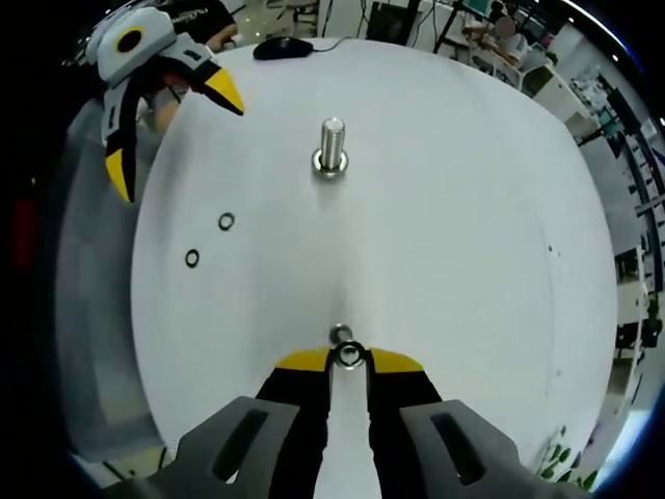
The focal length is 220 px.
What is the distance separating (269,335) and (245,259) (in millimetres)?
72

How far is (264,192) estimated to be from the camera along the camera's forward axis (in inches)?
8.07

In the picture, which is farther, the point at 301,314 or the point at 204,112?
the point at 204,112

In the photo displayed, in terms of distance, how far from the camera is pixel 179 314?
17.1 centimetres

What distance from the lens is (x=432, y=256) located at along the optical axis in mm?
206

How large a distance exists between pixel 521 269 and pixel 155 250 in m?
0.441

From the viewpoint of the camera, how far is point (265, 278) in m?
0.188

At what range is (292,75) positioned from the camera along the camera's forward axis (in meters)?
0.252

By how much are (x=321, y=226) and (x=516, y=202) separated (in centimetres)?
27.9

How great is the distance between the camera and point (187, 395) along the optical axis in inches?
6.00

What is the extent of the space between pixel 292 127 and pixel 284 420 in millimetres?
269

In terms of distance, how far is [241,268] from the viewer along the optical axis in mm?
187

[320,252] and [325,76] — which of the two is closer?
[320,252]

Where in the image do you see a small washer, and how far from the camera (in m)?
[350, 355], 0.127 m

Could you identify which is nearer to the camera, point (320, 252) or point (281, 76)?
point (320, 252)

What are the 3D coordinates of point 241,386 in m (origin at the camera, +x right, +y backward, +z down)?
(-0.092, -0.164, 0.123)

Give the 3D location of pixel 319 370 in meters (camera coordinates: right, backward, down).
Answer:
(-0.009, -0.081, 0.048)

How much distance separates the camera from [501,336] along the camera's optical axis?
7.63 inches
